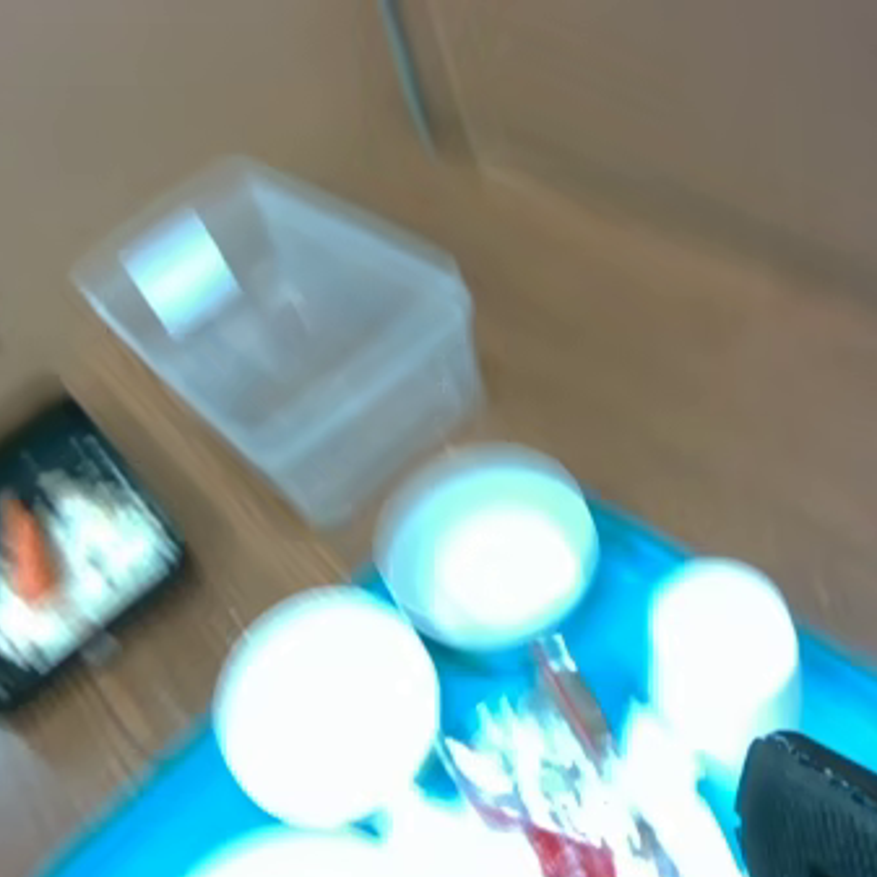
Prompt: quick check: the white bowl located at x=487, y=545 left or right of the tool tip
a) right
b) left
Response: a)

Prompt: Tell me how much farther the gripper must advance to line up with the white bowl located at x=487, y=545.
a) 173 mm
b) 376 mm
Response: b)

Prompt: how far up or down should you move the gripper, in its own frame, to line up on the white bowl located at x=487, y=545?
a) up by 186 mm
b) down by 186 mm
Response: b)

